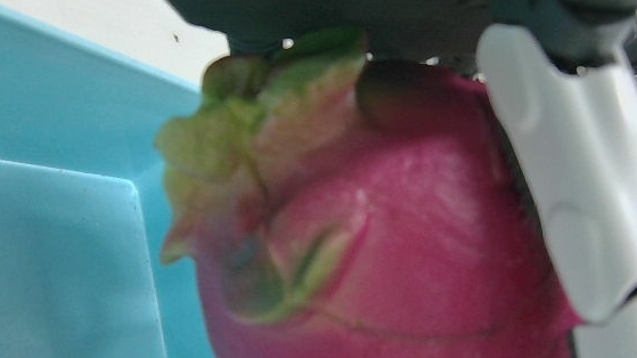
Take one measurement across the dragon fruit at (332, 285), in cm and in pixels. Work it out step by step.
True size: about 6.4 cm
Endpoints: (209, 336), (524, 208)
Size in pixels = sqrt((524 - 209)^2 + (336 - 208)^2) = 340 px
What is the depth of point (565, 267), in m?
0.08
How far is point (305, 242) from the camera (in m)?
0.09
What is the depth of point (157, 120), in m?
0.29
